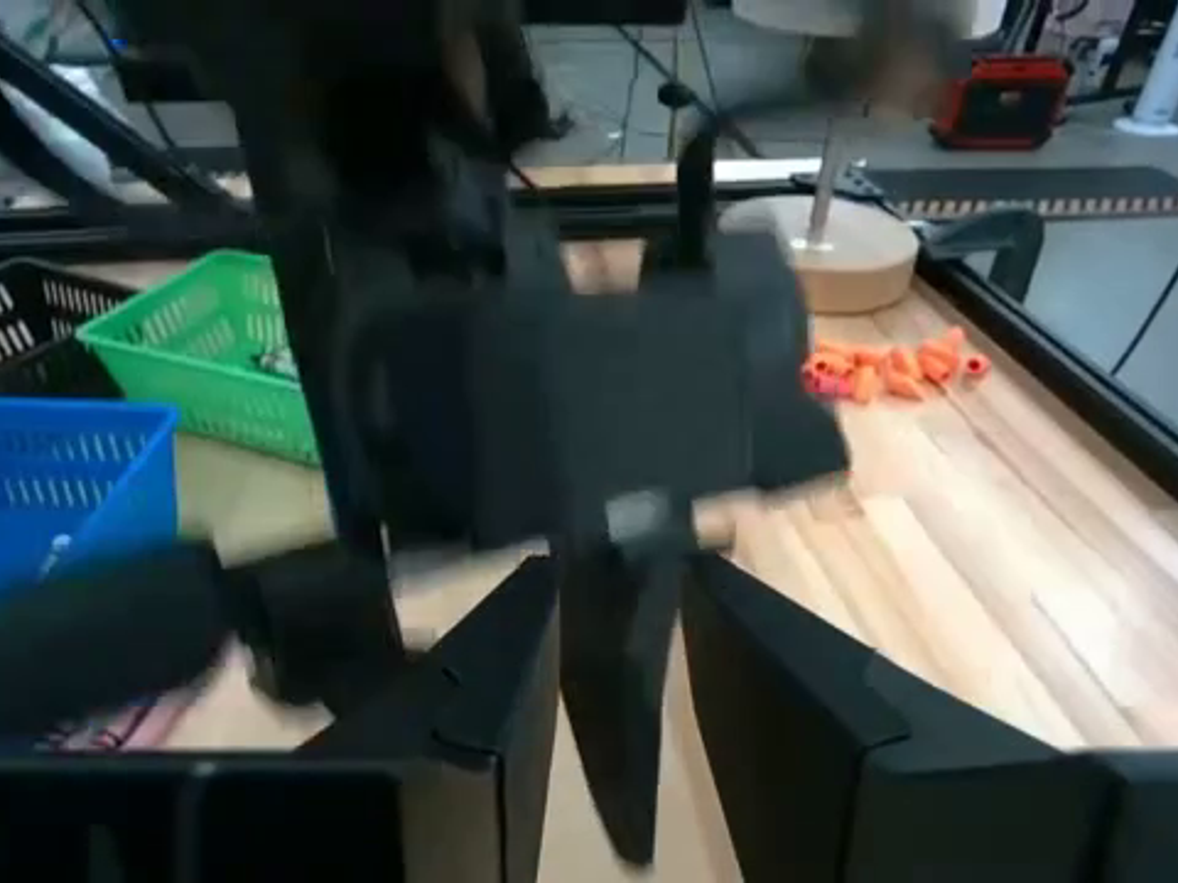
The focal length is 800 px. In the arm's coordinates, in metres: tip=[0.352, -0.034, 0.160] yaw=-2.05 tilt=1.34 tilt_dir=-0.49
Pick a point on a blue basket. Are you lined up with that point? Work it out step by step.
Blue basket: pixel (6, 474)
Spot straight below the gripper: below the image
Gap right in the image ≈ -0.259 m
Gap up in the image ≈ 0.212 m
Image right, in the arm's axes = (cos(yaw), sin(yaw)) = (cos(-2.05), sin(-2.05)) = (-0.461, -0.887)
Image up, in the arm's axes = (-sin(yaw), cos(yaw)) = (0.887, -0.461)
Move = gap right × image right + gap up × image up = -0.259 × (-0.461, -0.887) + 0.212 × (0.887, -0.461) = (0.307, 0.132) m
Goal = tip + move = (0.352, -0.034) + (0.307, 0.132) = (0.659, 0.098) m
Distance to move = √(0.307² + 0.132²) = 0.334 m
Lined up (within 0.02 m)? 0.334 ≥ 0.02, so no
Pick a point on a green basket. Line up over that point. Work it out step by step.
Green basket: pixel (224, 307)
Spot straight below the gripper: below the image
Gap right in the image ≈ -0.204 m
Gap up in the image ≈ 0.356 m
Image right, in the arm's axes = (cos(yaw), sin(yaw)) = (cos(-2.05), sin(-2.05)) = (-0.461, -0.887)
Image up, in the arm's axes = (-sin(yaw), cos(yaw)) = (0.887, -0.461)
Move = gap right × image right + gap up × image up = -0.204 × (-0.461, -0.887) + 0.356 × (0.887, -0.461) = (0.410, 0.017) m
Goal = tip + move = (0.352, -0.034) + (0.410, 0.017) = (0.762, -0.017) m
Distance to move = √(0.410² + 0.017²) = 0.410 m
Lined up before the move (within 0.02 m)? 0.410 ≥ 0.02, so no
